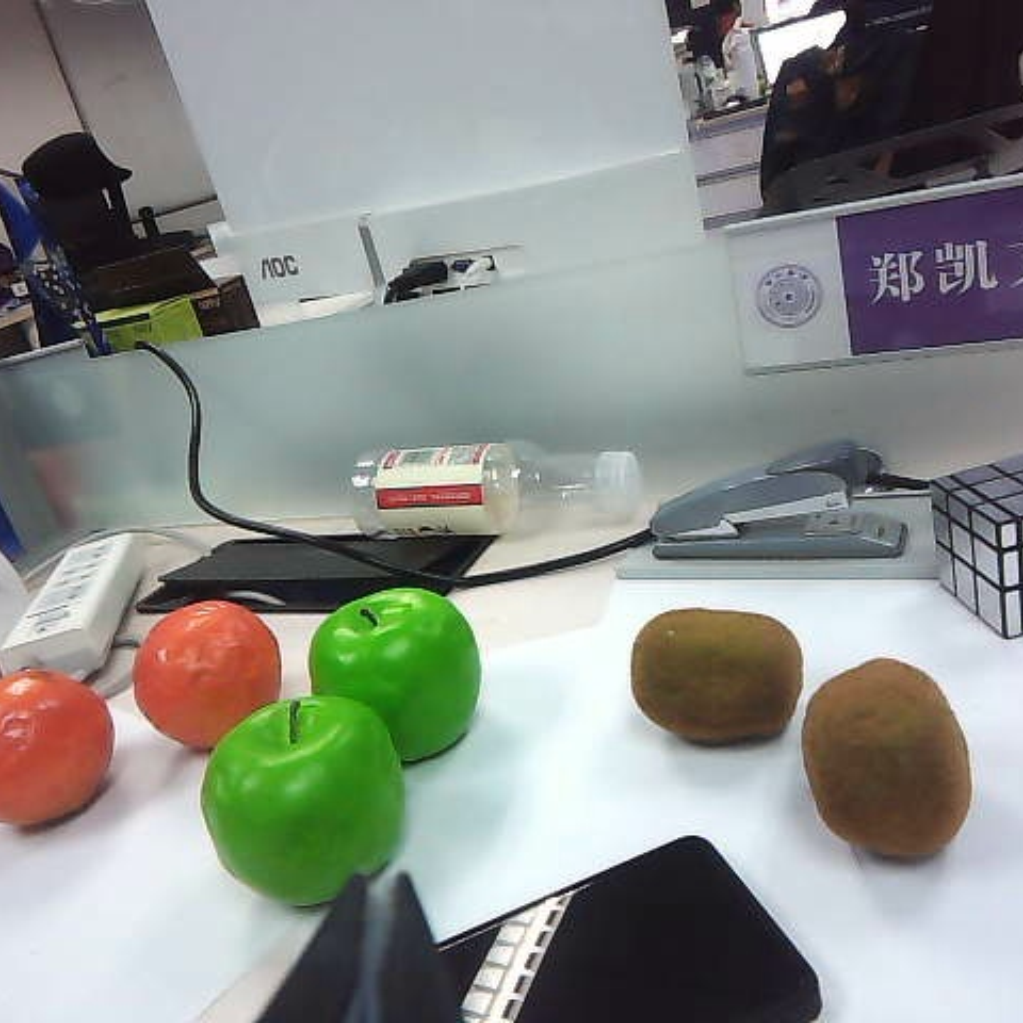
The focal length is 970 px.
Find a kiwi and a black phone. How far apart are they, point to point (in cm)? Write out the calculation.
Kiwi: pixel (715, 672), depth ≈ 39.0 cm
Black phone: pixel (657, 938), depth ≈ 31.7 cm
Difference in the image plane ≈ 8.3 cm
Depth difference = 39.0 − 31.7 = 7.3 cm
Distance = √(difference in the image plane² + depth difference²) = √(8.3² + 7.3²) = 11.1 cm
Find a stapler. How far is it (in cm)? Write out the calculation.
Location: (785, 510)
Edge pixels: (777, 462), (779, 558)
Size in the image = √((779 − 777)² + (558 − 462)²) = 96 px
Real size ≈ 5.3 cm
Distance = focal length × real size / size in the image = 970 × 5.3 / 96 = 53.6 cm
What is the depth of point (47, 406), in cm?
88.5
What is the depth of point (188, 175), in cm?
514.4
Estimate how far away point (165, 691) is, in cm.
48.6
